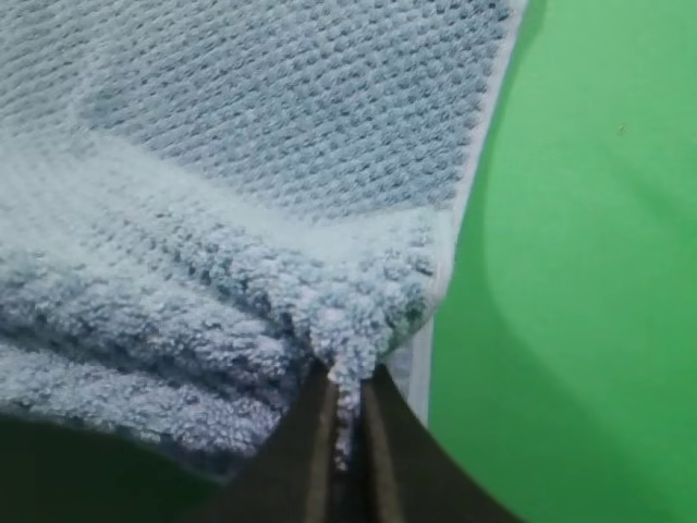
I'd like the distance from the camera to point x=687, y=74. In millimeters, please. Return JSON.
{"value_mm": 285}

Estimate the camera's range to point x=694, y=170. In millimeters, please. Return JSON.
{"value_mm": 281}

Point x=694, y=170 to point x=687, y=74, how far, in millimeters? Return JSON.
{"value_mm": 42}

